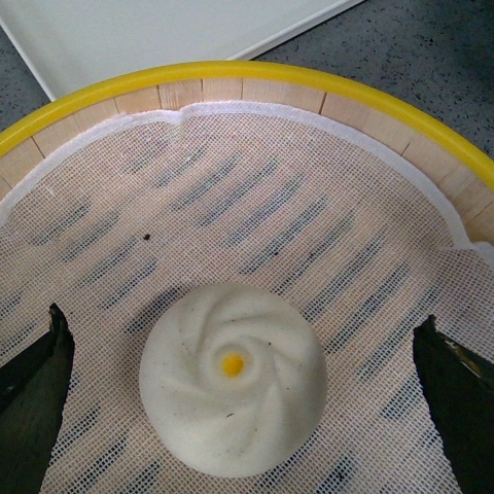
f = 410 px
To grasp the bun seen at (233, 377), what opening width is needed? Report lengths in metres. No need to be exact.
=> Maybe 0.05 metres.
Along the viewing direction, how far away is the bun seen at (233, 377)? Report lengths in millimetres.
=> Its depth is about 110 millimetres.
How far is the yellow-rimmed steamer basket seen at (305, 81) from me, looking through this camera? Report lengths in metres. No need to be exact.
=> It's about 0.15 metres away.
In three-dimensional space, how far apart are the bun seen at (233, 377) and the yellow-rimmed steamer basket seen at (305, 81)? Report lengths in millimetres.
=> About 111 millimetres.
